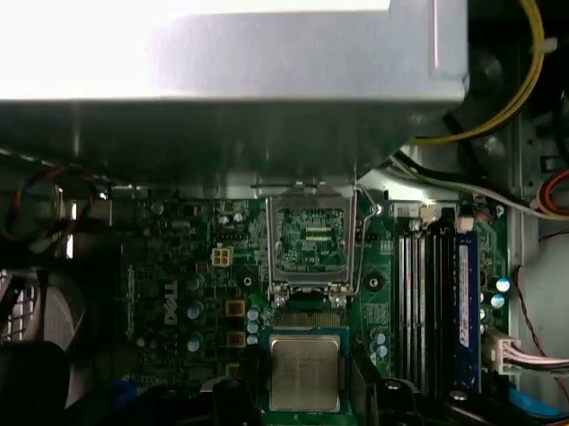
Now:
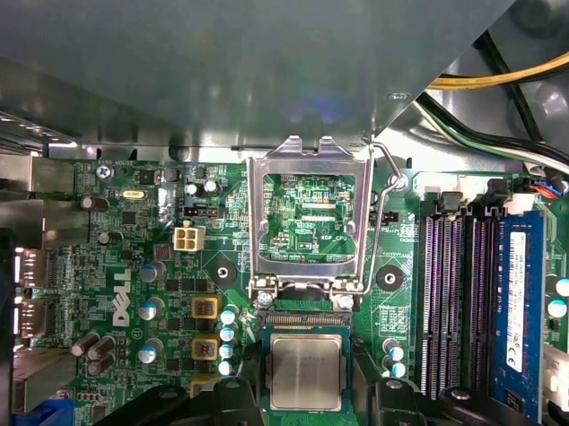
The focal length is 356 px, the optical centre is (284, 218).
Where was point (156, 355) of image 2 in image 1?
[199, 345]
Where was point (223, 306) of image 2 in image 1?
[248, 306]
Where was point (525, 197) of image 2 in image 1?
[467, 220]
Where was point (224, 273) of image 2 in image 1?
[249, 281]
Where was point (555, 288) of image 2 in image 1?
[496, 285]
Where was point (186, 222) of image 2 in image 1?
[219, 244]
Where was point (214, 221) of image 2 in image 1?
[240, 243]
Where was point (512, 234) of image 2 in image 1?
[460, 247]
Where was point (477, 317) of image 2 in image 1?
[438, 310]
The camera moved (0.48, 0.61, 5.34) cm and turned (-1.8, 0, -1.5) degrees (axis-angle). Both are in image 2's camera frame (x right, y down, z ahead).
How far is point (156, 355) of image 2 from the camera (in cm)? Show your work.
Same point in image 1: (199, 345)
Lens distortion: small
With the camera's turn undone = (199, 345) rotated by (1.8, 0, 1.5) degrees = (197, 330)
Parallax in x = 197 − 156 = 41 px
Pixels from centre = 197 − 284 = -87 px
Depth = (focal length × move right − pixels from centre × move ahead) / parallax = (356 × 0.48 − (-87) × 5.34) / 41 = (170.88 − (-464.58)) / 41 = 635.46 / 41 = 15.5 cm
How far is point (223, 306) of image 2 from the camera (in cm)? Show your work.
Same point in image 1: (248, 306)
Lens distortion: small
With the camera's turn undone = (248, 306) rotated by (1.8, 0, 1.5) degrees = (246, 293)
Parallax in x = 246 − 223 = 23 px
Pixels from centre = 246 − 284 = -38 px
Depth = (focal length × move right − pixels from centre × move ahead) / parallax = (356 × 0.48 − (-38) × 5.34) / 23 = (170.88 − (-202.92)) / 23 = 373.8 / 23 = 16.3 cm
